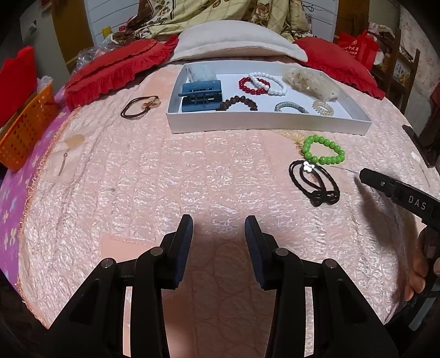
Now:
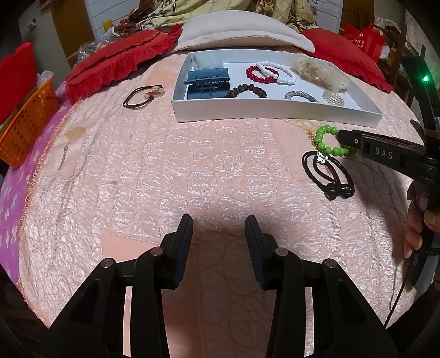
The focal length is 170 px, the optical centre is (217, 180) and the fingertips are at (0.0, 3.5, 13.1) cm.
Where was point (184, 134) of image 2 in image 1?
[178, 145]
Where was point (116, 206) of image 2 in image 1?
[115, 212]
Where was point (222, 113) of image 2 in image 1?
[214, 124]
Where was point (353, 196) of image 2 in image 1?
[338, 202]
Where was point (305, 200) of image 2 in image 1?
[291, 207]
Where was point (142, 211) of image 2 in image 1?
[138, 217]
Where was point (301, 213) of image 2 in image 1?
[287, 219]
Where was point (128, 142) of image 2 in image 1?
[126, 152]
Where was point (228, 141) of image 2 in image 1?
[219, 152]
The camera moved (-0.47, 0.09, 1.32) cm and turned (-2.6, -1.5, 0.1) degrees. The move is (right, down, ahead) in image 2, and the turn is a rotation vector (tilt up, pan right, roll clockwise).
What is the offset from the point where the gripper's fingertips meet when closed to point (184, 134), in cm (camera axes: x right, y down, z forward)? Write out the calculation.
Same point in image 1: (178, 145)
Lens distortion: small
Corrected for the turn = (178, 145) rotated by (2.6, 1.5, -0.1) degrees = (182, 137)
Parallax in y = 137 − 134 = 3 px, too small to triangulate
Depth by eye ≈ 18.9 cm
Right of the camera ≈ -3.8 cm
Down from the camera ≈ -5.3 cm
Offset = (right, down, depth) − fingertips = (-3.8, -5.3, 18.9) − (0.0, 3.5, 13.1) = (-3.8, -8.8, 5.8) cm
Between the fingers? no
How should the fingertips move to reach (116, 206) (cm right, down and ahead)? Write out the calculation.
Same point in image 1: (115, 212)
Lens distortion: too large to triangulate
Depth by eye ≈ 14.7 cm
Right of the camera ≈ -10.1 cm
Down from the camera ≈ 2.6 cm
Offset = (right, down, depth) − fingertips = (-10.1, 2.6, 14.7) − (0.0, 3.5, 13.1) = (-10.1, -0.9, 1.6) cm
Between the fingers? no
